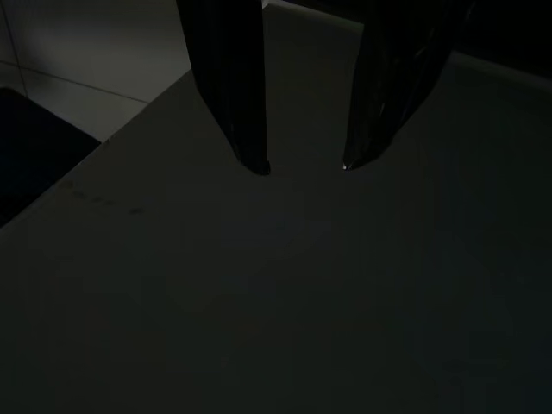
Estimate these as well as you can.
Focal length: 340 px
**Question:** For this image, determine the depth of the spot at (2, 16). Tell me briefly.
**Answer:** The spot at (2, 16) has a depth from the camera of 0.758 meters.

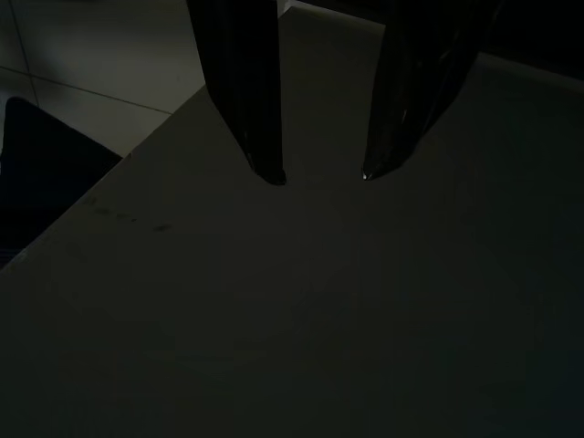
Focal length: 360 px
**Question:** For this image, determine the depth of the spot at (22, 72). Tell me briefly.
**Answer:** The spot at (22, 72) has a depth from the camera of 0.809 meters.

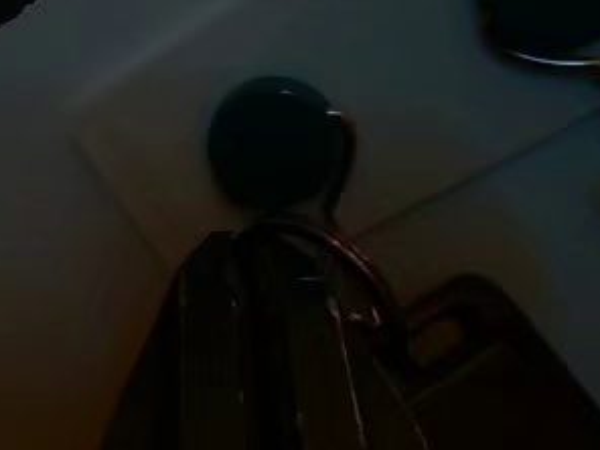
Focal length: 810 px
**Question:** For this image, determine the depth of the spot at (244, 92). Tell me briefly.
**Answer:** The spot at (244, 92) has a depth from the camera of 0.126 meters.

